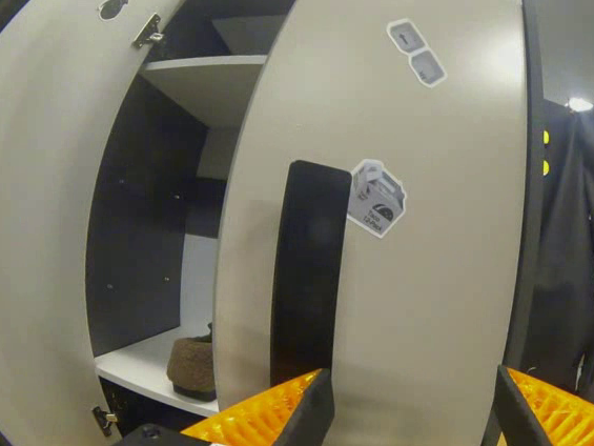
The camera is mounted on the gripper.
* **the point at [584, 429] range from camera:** 5.5 cm
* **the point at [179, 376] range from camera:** 33.5 cm
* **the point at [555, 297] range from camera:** 76.9 cm
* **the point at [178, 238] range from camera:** 61.7 cm
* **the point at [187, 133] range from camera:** 58.3 cm
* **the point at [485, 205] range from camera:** 24.8 cm
